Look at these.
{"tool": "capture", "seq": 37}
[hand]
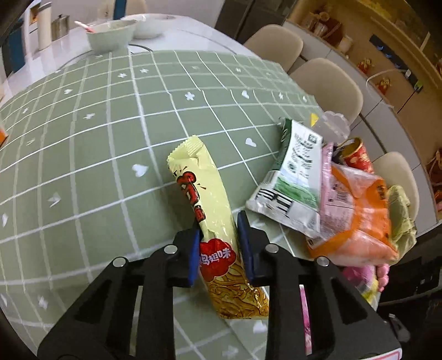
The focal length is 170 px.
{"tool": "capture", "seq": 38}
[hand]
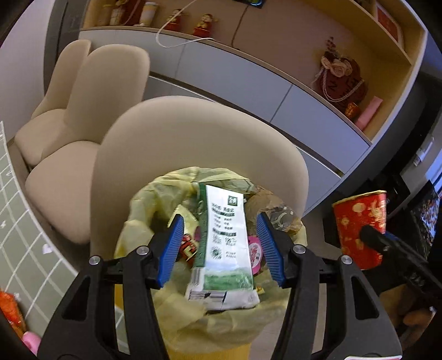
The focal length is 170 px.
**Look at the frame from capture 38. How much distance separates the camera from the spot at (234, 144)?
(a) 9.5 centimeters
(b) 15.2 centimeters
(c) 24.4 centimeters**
c

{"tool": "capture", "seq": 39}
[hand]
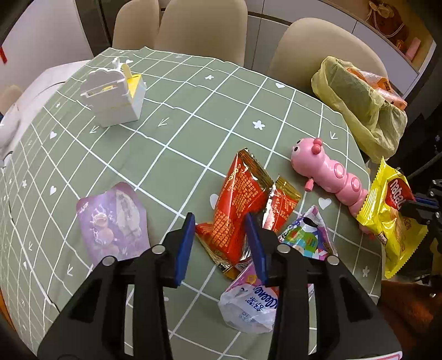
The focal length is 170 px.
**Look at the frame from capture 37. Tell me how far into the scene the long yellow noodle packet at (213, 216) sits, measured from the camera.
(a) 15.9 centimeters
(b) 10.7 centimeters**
b

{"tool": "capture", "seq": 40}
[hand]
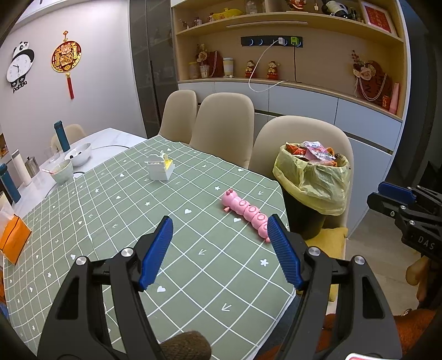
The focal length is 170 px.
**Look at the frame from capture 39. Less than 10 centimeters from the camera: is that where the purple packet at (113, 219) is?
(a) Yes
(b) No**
b

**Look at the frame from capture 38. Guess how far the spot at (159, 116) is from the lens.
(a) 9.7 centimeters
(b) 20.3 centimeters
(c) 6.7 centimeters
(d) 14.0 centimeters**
b

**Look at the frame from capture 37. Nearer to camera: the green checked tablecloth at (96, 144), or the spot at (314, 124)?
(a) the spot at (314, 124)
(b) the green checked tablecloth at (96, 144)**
b

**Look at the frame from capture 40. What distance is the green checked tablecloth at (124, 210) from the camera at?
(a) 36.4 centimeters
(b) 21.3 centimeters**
a

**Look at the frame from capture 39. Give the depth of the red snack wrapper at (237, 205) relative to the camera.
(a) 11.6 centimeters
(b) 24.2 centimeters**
a

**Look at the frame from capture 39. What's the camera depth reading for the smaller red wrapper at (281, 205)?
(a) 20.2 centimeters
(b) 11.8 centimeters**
b

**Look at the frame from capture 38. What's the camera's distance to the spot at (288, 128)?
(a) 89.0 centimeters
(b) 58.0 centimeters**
b

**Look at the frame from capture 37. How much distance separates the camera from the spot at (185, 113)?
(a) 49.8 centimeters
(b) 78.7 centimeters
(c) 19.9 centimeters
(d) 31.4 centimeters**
c

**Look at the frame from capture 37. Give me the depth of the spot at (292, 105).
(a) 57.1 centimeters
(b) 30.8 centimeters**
b

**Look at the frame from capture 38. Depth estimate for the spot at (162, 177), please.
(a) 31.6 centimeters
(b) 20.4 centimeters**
b

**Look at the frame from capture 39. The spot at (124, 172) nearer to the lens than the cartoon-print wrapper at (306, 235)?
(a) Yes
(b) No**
b

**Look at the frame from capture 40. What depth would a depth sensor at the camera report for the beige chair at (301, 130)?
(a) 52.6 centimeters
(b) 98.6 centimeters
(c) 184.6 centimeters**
a

